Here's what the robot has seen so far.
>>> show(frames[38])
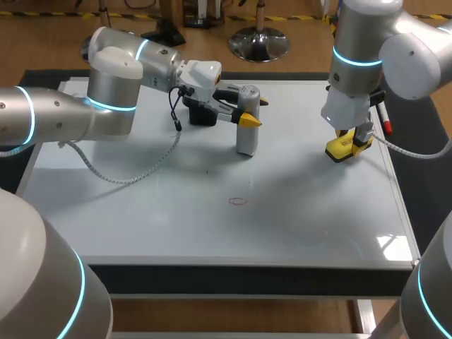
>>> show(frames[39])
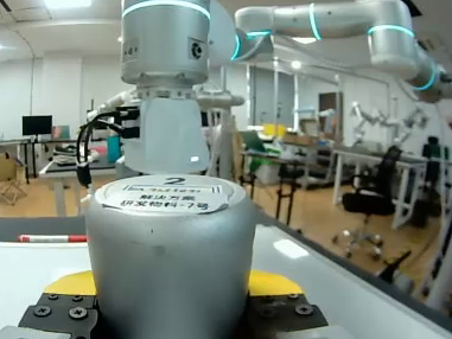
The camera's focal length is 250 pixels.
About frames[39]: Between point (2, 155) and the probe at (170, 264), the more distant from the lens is point (2, 155).
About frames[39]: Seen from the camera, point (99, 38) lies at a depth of eleven feet.
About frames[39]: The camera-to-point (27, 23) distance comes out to seven feet.
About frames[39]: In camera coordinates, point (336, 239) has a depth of seven feet.
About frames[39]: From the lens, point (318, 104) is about seventeen feet away.
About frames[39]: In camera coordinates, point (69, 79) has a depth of thirteen feet.
